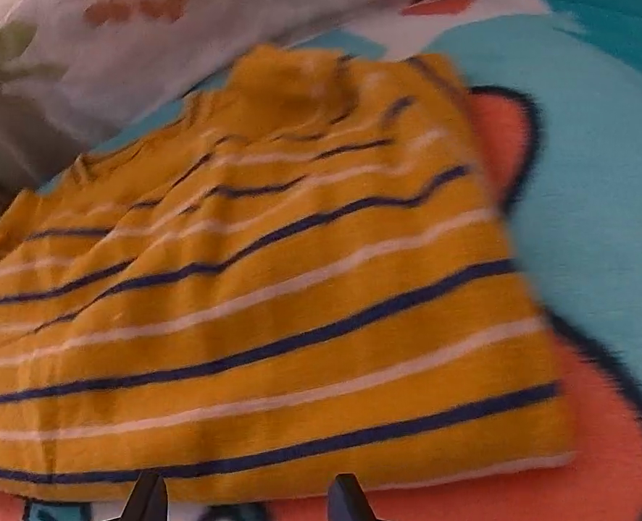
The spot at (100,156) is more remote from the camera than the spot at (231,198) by 0.146 m.
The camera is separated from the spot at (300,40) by 0.339 m.
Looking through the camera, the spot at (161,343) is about 0.176 m away.
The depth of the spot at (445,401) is 0.136 m.
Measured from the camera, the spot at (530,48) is 0.245 m away.
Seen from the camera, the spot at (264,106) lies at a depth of 0.258 m.
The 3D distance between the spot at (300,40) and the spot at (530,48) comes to 0.181 m.
